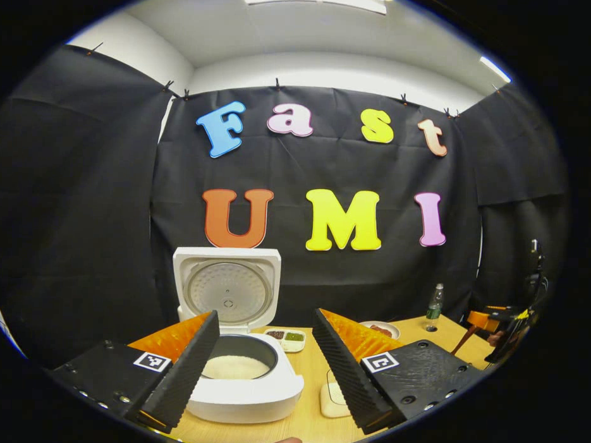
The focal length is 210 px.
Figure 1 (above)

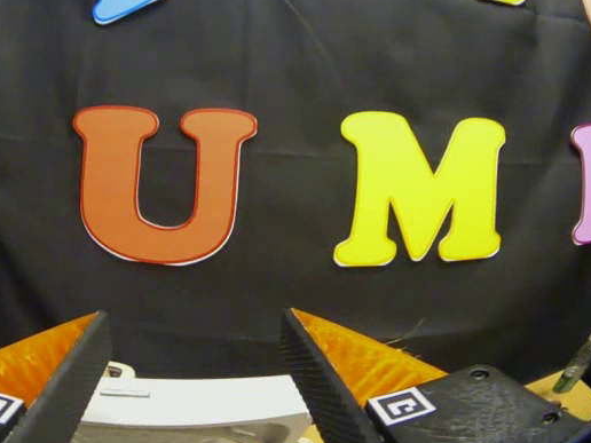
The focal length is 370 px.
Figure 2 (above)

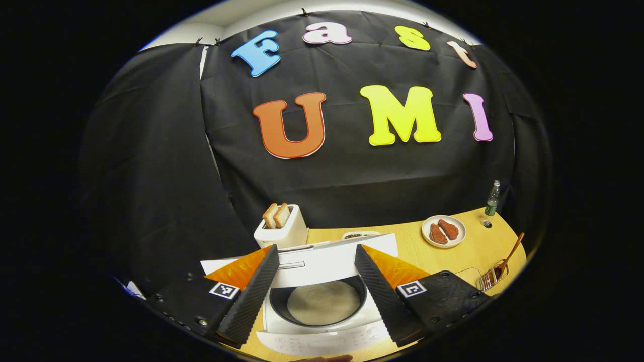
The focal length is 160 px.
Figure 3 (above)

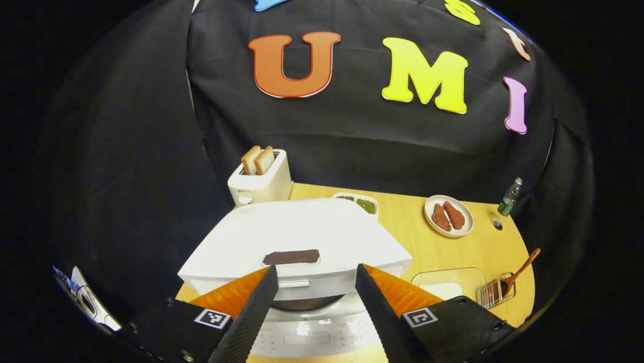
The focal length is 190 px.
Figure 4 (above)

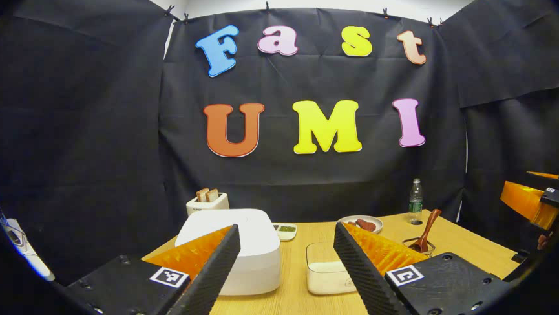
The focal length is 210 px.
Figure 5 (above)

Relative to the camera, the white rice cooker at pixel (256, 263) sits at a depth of 350 millimeters.
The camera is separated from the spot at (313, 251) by 594 millimeters.
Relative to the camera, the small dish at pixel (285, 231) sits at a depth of 771 millimeters.
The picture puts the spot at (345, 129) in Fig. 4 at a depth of 626 millimeters.
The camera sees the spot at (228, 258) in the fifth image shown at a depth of 120 millimeters.
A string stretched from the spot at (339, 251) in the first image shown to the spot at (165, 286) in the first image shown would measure 803 millimeters.
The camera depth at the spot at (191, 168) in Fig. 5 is 972 millimeters.
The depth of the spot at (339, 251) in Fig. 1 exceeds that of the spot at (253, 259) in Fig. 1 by 421 millimeters.
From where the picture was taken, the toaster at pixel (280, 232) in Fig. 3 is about 427 millimeters away.
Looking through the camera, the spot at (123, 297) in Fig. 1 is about 531 millimeters away.
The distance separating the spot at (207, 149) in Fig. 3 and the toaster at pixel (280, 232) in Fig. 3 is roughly 541 millimeters.
